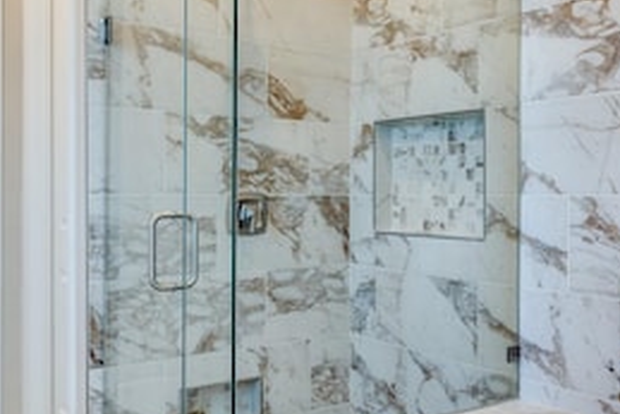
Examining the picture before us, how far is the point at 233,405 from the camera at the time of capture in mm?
2140

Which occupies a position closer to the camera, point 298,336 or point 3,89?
point 298,336

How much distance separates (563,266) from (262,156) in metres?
0.97

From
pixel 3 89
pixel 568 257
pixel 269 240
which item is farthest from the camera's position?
pixel 3 89

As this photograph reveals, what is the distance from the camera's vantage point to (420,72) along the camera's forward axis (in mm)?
2555

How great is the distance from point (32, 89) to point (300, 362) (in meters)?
1.62

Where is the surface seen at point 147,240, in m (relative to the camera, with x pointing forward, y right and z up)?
(2.46, -0.49, -0.10)

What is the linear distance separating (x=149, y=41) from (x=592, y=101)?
4.47 feet

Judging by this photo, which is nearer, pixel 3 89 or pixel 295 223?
pixel 295 223

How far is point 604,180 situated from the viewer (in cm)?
191

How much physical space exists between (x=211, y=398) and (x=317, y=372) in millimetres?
464

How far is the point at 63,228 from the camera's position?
3134 millimetres

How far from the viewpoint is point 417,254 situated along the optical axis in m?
2.58

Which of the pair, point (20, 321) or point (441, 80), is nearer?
point (441, 80)

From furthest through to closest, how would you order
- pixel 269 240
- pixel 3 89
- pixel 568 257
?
1. pixel 3 89
2. pixel 269 240
3. pixel 568 257

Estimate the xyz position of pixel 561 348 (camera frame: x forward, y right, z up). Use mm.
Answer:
(2057, 712, -399)

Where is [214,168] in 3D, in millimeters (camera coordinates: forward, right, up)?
(2158, -254, 108)

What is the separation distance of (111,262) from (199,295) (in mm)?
508

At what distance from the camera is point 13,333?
10.8 feet

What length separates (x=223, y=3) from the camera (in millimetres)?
2136

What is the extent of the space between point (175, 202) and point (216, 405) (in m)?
0.59

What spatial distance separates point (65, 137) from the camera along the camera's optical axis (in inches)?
115

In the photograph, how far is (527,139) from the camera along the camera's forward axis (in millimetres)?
2161
